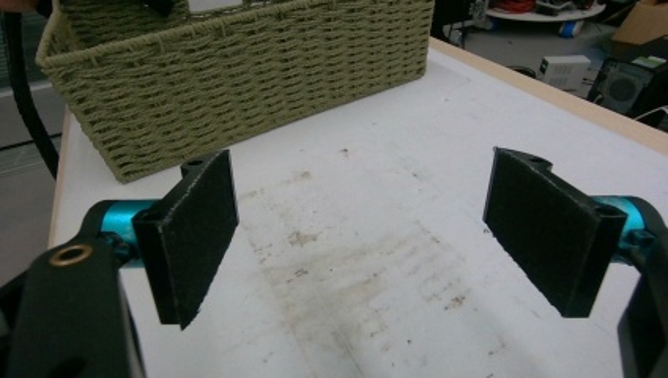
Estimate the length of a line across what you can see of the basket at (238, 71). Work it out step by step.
Real span: about 31.5 cm
Opposite edges: (59, 91), (377, 91)
Span in the image = 377 - 59 = 318 px
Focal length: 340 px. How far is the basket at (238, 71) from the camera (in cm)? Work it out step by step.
Depth = focal length * real span / span in the image = 340 * 31.5 / 318 = 33.7 cm
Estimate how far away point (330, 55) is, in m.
0.37
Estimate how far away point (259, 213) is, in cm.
28.6
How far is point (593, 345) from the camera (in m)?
0.19
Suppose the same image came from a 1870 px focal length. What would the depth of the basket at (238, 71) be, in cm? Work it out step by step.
Depth = focal length * real span / span in the image = 1870 * 31.5 / 318 = 185.2 cm
